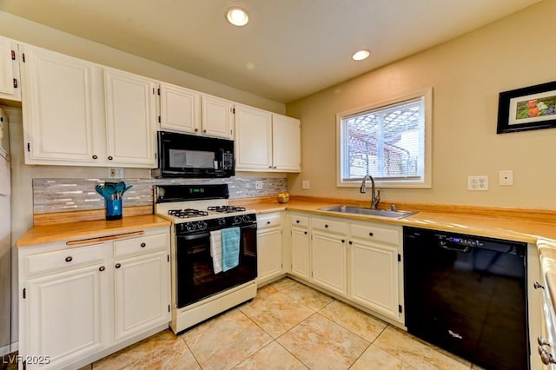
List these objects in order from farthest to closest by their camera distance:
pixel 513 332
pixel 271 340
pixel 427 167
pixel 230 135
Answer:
pixel 230 135 → pixel 427 167 → pixel 271 340 → pixel 513 332

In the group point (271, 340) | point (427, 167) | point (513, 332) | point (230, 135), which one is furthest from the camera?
point (230, 135)

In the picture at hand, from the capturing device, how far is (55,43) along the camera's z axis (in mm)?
1852

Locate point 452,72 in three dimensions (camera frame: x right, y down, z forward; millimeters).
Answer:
(1547, -999, 2025)

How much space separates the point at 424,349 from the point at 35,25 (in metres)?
3.82

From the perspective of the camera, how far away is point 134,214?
2.15m

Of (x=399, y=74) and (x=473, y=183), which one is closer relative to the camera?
(x=473, y=183)

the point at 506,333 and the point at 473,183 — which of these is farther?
the point at 473,183

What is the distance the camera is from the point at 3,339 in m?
1.64

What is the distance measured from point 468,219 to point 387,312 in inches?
38.8

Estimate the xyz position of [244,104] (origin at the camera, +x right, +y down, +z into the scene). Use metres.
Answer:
(-0.44, -1.05, 2.98)

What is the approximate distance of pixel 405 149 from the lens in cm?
240

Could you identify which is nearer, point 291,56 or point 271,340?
point 271,340

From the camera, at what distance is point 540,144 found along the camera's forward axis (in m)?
1.65

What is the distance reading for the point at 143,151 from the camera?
2021 millimetres

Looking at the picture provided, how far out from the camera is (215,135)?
2469mm

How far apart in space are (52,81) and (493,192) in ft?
11.3

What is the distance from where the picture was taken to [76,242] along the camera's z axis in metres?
1.47

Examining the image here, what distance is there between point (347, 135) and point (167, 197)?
2.22 m

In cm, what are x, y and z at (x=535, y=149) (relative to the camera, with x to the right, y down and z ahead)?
(189, -26, 167)

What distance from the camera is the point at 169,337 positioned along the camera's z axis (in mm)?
1812

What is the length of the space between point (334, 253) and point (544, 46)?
2.24 meters

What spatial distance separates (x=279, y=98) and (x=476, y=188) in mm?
2592
